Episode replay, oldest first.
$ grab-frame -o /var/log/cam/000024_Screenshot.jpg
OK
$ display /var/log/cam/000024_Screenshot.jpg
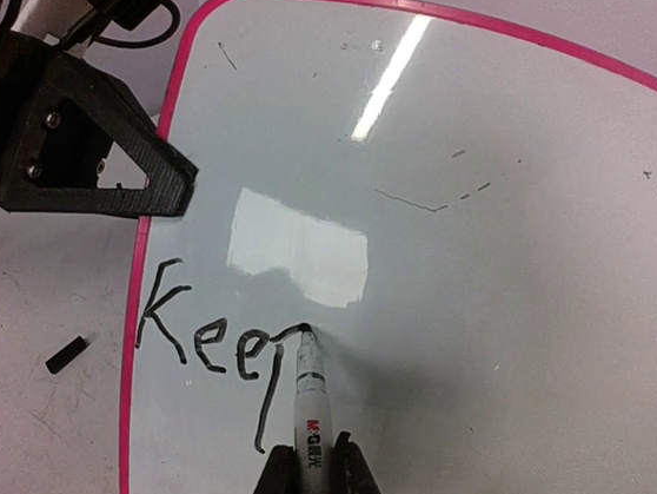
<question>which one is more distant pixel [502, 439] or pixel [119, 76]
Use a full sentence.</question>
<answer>Between pixel [502, 439] and pixel [119, 76], the more distant from the lens is pixel [119, 76].</answer>
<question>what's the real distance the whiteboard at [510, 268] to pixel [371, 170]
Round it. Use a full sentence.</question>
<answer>The segment joining the whiteboard at [510, 268] and pixel [371, 170] has a length of 6 centimetres.</answer>
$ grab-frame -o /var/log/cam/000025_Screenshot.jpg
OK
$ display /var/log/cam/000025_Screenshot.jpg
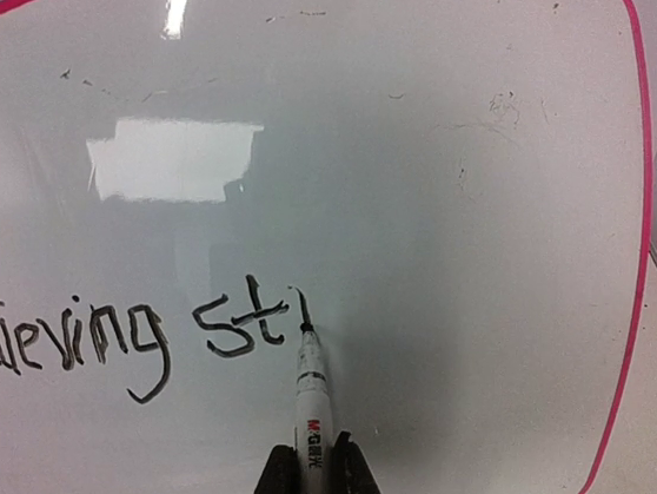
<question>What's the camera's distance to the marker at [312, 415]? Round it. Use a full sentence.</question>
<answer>The marker at [312, 415] lies at roughly 10 centimetres from the camera.</answer>
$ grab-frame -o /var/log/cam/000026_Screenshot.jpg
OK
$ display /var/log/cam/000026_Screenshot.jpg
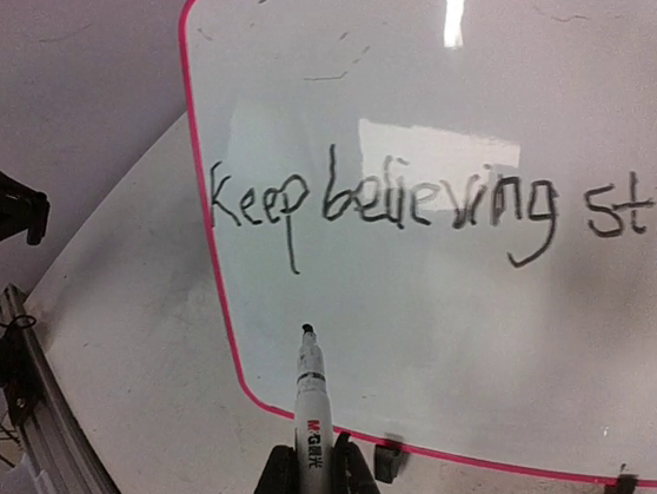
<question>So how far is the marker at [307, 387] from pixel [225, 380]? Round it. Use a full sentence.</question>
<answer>Going straight from the marker at [307, 387] to pixel [225, 380] covers 27 centimetres.</answer>
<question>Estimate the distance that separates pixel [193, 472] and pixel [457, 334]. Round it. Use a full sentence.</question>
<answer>The segment joining pixel [193, 472] and pixel [457, 334] has a length of 26 centimetres.</answer>
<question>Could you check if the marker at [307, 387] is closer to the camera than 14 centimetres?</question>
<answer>Yes.</answer>
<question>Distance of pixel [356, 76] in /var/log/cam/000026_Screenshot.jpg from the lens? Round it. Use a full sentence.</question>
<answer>Looking through the camera, pixel [356, 76] in /var/log/cam/000026_Screenshot.jpg is about 18 centimetres away.</answer>
